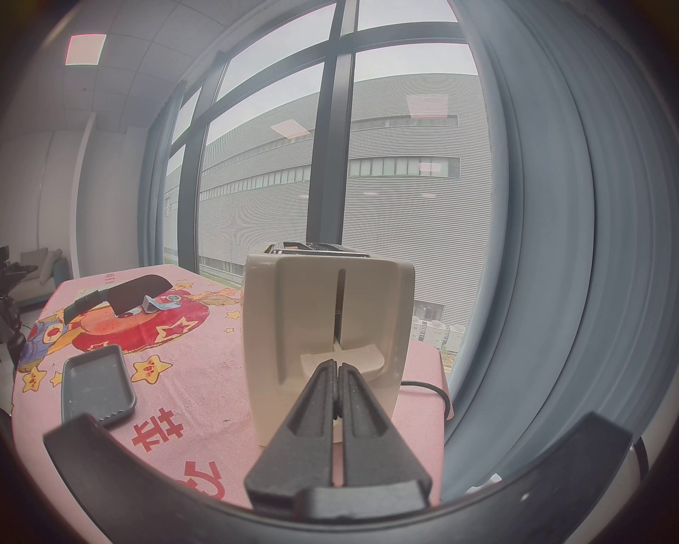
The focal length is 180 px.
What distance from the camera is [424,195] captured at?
1.825 feet

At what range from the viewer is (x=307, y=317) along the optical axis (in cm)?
10.7

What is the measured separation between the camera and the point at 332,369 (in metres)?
0.080

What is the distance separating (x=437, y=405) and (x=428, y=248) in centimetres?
50.6

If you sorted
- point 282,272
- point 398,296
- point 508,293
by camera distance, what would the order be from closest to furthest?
point 282,272 < point 398,296 < point 508,293

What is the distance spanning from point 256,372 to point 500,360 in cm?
51.3

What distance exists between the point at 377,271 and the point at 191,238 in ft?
6.132

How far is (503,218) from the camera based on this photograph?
0.311 metres

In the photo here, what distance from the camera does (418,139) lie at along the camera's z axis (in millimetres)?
539

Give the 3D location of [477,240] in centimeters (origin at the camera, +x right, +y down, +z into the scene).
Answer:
(43.3, -9.7, 49.0)

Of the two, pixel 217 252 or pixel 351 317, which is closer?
pixel 351 317

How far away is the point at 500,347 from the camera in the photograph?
0.329 m

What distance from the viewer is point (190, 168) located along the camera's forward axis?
1.233 meters

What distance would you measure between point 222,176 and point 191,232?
2.075 feet

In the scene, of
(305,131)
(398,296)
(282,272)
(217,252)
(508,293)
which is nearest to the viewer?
(282,272)

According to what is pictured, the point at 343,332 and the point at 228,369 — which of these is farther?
the point at 228,369

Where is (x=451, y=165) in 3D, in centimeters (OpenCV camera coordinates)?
(37.0, -35.0, 50.1)

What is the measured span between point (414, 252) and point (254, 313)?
1.949 ft

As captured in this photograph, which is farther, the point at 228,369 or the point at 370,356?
the point at 228,369

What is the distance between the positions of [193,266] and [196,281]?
3.896ft

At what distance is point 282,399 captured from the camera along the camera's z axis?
10.3 centimetres

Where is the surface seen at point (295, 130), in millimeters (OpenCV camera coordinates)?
(-220, -713, 778)

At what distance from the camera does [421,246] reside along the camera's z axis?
586mm
